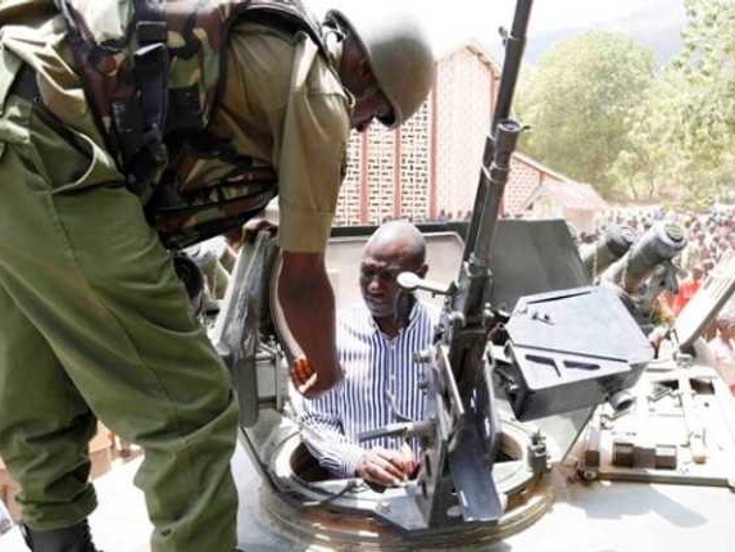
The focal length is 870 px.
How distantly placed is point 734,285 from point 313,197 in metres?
3.71

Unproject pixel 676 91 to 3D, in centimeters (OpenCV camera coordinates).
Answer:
(921, -548, 2591)

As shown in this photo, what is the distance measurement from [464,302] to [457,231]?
8.81 feet

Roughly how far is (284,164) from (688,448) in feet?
7.16

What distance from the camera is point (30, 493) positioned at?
2.21 m

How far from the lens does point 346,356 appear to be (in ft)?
12.6

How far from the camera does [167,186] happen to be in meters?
2.12

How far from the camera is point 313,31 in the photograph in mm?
2027

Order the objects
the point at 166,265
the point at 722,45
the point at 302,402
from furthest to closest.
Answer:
1. the point at 722,45
2. the point at 302,402
3. the point at 166,265

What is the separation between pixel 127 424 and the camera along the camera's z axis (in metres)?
1.99

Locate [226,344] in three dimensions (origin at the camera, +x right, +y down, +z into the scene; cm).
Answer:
(-41, 20, 254)

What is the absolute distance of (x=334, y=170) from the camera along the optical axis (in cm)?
205

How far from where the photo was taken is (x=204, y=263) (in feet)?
13.8

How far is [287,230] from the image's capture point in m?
2.06

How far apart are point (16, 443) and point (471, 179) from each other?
27217mm

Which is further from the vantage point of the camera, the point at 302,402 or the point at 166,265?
the point at 302,402

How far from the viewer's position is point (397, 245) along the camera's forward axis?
3815mm

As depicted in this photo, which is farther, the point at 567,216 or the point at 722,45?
the point at 567,216

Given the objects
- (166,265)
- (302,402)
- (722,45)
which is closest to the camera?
(166,265)

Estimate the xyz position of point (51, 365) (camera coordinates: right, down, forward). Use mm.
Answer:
(-771, 218, 2140)

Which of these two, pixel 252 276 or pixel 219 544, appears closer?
pixel 219 544

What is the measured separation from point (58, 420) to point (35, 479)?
0.50ft

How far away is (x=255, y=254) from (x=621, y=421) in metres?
1.74
